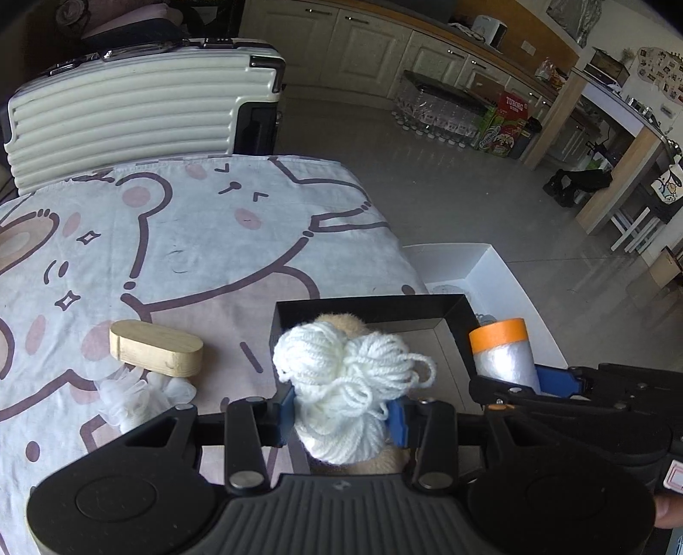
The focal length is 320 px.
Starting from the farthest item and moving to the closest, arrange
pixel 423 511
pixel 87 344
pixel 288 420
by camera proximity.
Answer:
pixel 87 344
pixel 288 420
pixel 423 511

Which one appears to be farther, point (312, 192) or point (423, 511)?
point (312, 192)

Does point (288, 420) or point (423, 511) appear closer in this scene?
point (423, 511)

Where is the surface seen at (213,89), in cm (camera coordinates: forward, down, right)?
(39.3, -28.6, -18.8)

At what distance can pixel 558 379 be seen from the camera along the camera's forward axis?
0.170 m

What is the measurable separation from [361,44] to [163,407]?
1440mm

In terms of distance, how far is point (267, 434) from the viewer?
0.311 ft

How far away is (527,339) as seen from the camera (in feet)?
0.612

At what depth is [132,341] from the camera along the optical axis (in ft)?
0.721

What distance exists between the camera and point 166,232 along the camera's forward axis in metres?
0.357

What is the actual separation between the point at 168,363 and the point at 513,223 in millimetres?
1145

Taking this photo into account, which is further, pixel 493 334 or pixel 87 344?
pixel 87 344

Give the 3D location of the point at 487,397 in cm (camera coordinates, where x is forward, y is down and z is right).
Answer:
(17.3, 7.2, 9.1)

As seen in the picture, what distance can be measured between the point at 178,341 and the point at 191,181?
11.16 inches

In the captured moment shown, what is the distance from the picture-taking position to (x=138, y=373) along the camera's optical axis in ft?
0.790

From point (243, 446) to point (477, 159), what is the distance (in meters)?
1.577

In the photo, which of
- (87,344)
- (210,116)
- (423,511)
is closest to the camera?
(423,511)

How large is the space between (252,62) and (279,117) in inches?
5.62

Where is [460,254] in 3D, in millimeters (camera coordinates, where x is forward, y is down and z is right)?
(635, -52, 247)

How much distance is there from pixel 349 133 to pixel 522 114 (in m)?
0.987

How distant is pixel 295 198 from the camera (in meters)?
0.461

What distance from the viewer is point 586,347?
0.722 metres

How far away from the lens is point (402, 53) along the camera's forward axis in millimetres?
1176
